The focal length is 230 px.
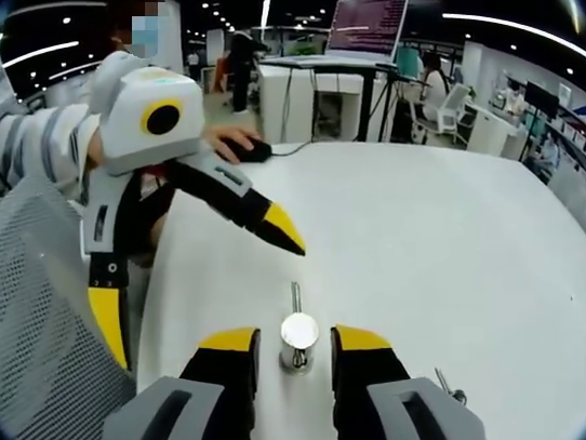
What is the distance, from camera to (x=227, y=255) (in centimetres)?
21.9

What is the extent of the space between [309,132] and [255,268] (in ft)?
5.877

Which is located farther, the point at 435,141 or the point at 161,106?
the point at 435,141

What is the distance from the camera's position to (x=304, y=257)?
22.0 centimetres

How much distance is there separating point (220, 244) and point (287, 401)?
163 millimetres

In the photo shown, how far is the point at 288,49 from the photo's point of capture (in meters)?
3.454

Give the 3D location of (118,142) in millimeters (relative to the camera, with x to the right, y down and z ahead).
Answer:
(-105, -48, 103)

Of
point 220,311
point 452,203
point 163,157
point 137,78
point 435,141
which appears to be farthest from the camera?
point 435,141

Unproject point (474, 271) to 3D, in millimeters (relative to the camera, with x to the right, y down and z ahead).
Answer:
(212, 58, 201)

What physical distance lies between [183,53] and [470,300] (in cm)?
541.6

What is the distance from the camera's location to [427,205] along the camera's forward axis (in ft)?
0.954

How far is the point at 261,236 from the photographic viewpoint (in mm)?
183

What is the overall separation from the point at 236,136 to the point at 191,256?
0.229 m

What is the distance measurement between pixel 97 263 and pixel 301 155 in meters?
0.346

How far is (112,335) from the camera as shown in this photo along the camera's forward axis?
0.276ft

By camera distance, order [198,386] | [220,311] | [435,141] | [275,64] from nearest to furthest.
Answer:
[198,386] → [220,311] → [275,64] → [435,141]

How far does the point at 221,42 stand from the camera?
3784mm

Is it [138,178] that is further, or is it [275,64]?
[275,64]

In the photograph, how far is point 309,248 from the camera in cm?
23.0

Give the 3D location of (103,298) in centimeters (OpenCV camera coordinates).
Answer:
(-10.7, 4.3, 9.0)

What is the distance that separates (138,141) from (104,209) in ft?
0.165

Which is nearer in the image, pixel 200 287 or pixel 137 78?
pixel 137 78

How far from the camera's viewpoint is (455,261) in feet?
0.704
